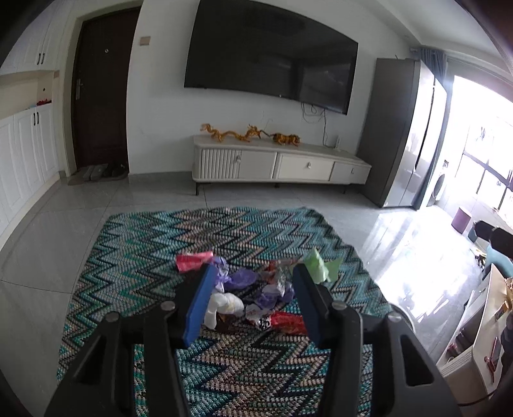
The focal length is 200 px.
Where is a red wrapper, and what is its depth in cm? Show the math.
Location: (192, 261)
Edges: (175, 264), (213, 258)
Size in the image = √((213 − 175)² + (264 − 258)²) = 38 px
Real size ≈ 6.4 cm
Depth = focal length × real size / size in the image = 200 × 6.4 / 38 = 33.7 cm
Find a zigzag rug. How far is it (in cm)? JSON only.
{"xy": [224, 237], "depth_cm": 41.7}
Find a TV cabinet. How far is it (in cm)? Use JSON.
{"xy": [279, 163], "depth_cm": 156.3}
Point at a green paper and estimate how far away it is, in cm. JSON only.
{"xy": [321, 269], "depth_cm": 32.3}
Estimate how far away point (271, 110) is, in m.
1.559
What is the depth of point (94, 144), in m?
1.624
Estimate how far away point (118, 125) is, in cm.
162.1
